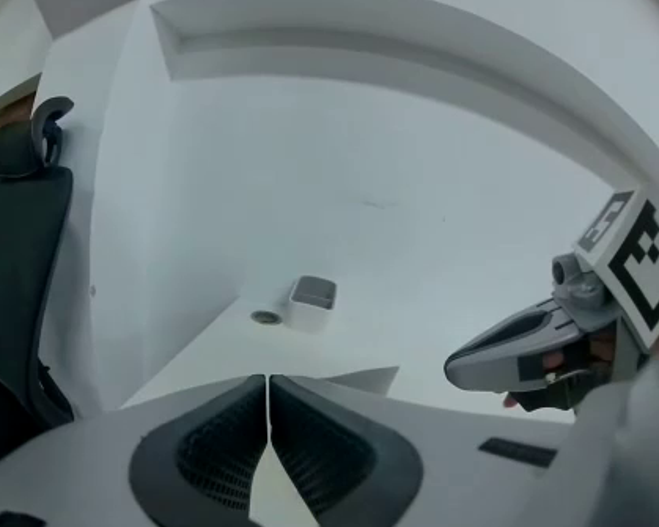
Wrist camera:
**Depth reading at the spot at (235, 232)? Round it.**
54 cm.

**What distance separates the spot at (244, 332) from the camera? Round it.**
40 cm.

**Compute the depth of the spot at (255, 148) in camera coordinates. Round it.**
51 cm.

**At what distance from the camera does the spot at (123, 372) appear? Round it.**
48 cm.

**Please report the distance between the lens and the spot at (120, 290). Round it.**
45 cm.

